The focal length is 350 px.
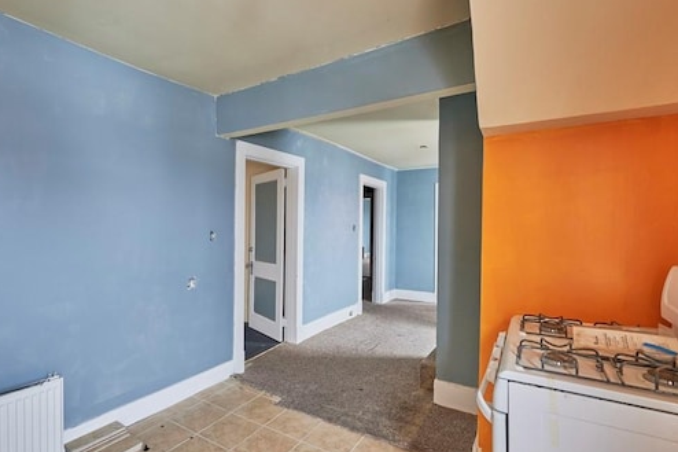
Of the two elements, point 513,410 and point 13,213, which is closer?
point 513,410

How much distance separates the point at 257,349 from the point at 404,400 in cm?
171

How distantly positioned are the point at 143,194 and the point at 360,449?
2143 mm

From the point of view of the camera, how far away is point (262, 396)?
105 inches

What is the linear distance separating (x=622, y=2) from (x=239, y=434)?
2731 millimetres

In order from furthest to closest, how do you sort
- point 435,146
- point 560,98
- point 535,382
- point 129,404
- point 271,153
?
1. point 435,146
2. point 271,153
3. point 129,404
4. point 560,98
5. point 535,382

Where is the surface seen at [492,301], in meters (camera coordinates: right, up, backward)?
(0.79, -0.40, -1.89)

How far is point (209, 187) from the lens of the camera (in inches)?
109

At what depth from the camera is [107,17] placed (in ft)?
5.57

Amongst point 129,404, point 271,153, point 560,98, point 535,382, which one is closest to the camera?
point 535,382

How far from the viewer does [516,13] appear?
1.33 metres

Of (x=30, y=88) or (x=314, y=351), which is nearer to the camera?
(x=30, y=88)

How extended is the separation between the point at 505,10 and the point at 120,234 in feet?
7.64

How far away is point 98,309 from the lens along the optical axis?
80.4 inches

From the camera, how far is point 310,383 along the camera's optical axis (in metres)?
2.91

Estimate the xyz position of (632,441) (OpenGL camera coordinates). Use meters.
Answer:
(0.73, -0.55, -0.94)

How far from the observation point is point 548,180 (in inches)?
70.2

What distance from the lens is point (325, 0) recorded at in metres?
1.64

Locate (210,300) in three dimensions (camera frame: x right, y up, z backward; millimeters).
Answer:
(-1076, -619, -2803)

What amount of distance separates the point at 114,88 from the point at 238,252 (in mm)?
1508

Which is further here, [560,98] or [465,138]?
[465,138]

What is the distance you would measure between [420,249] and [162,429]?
501 centimetres

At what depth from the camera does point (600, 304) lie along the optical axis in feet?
5.56
